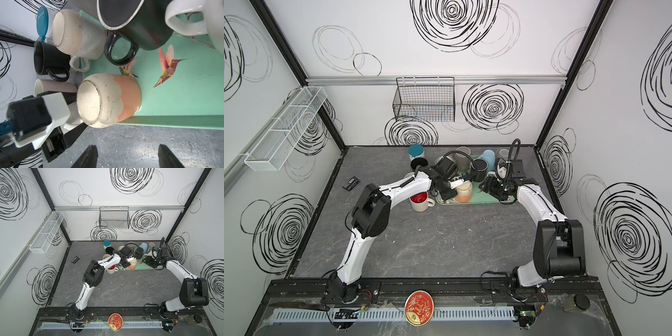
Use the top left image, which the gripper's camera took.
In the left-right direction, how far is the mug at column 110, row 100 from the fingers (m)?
left by 0.024
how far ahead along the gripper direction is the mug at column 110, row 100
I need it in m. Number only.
0.074
